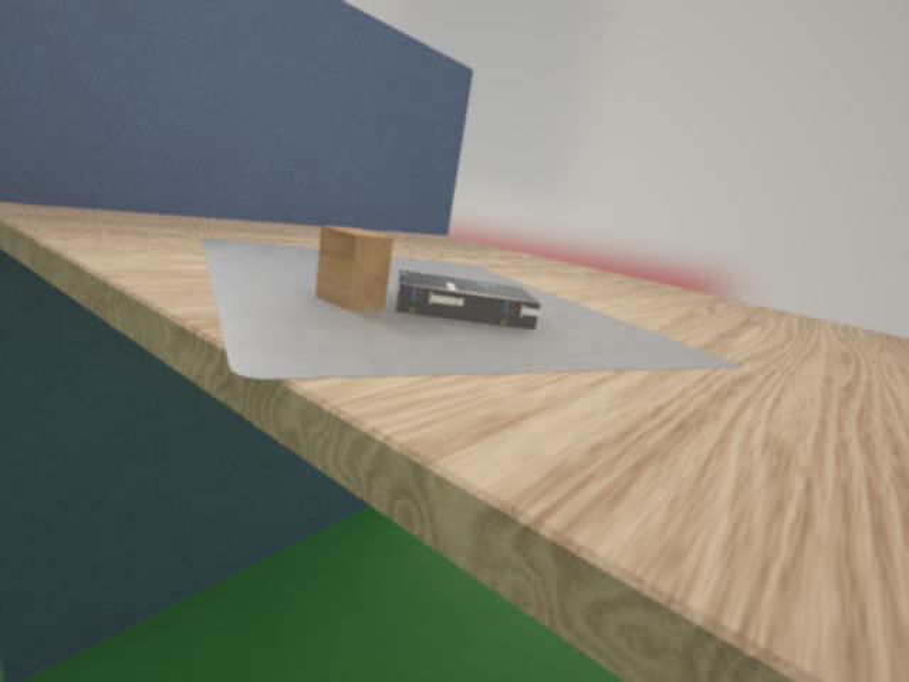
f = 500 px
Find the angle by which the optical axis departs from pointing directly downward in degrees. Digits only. 75
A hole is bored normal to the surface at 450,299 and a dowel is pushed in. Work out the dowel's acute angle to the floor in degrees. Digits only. 1
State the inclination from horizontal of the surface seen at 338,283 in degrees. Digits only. 90
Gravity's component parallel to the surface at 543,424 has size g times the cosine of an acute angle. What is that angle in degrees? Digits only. 90
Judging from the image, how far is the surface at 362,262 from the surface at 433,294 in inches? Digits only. 2
